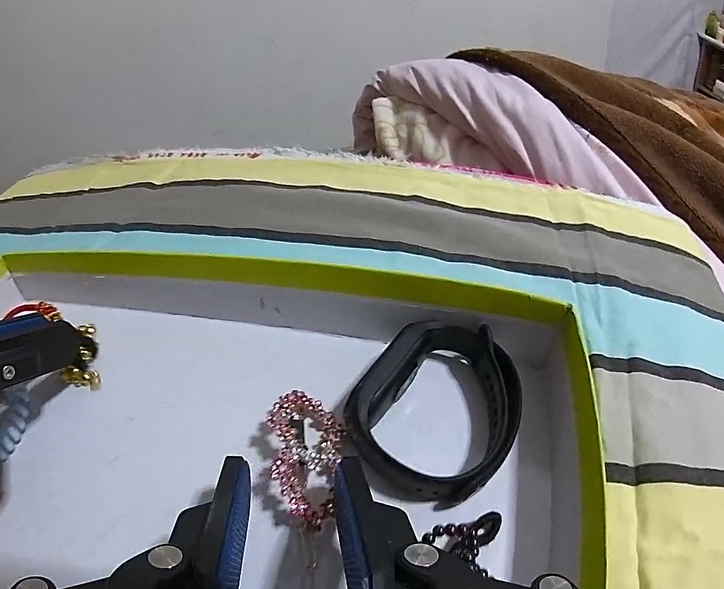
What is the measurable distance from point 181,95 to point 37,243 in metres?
0.959

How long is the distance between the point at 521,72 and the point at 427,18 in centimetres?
81.0

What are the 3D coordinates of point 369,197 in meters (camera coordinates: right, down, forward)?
(0.005, -0.057, 0.259)

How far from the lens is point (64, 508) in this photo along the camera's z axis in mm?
117

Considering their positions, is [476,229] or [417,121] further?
[417,121]

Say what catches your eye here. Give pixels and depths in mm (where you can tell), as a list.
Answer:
- pink rhinestone hair clip (303, 454): 136 mm
- black band (502, 396)
- pale blue spiral hair tie (5, 439)
- dark bead bracelet (466, 537)

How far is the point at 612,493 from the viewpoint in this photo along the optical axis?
0.420 feet

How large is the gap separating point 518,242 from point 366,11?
43.09 inches

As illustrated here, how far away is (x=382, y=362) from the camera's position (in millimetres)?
146

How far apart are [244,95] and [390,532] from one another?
1210 mm

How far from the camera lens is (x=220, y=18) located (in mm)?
929

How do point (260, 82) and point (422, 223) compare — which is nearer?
point (422, 223)

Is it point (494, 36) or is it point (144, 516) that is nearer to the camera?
point (144, 516)

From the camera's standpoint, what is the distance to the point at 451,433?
146mm

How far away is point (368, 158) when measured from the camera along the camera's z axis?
11.47 inches

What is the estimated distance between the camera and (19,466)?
4.98 inches

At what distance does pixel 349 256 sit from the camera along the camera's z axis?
22.0cm

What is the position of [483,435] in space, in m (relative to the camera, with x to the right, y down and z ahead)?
(0.044, 0.047, 0.146)
